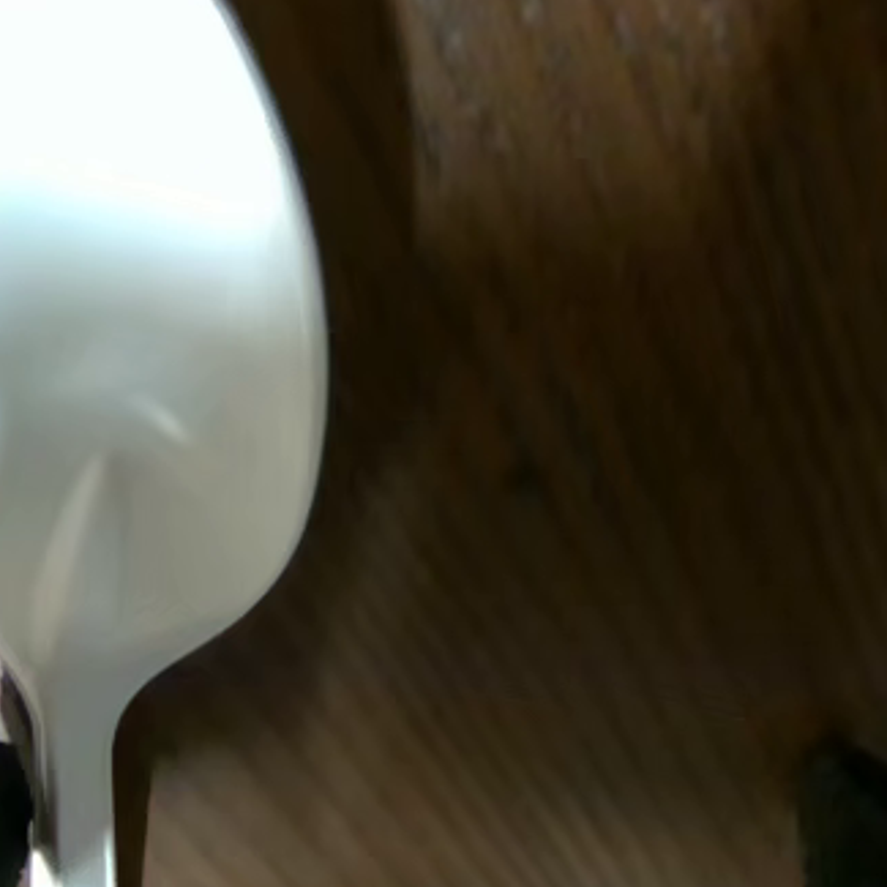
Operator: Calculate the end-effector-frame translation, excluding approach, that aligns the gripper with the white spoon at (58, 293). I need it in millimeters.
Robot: 26 mm left / 55 mm up.
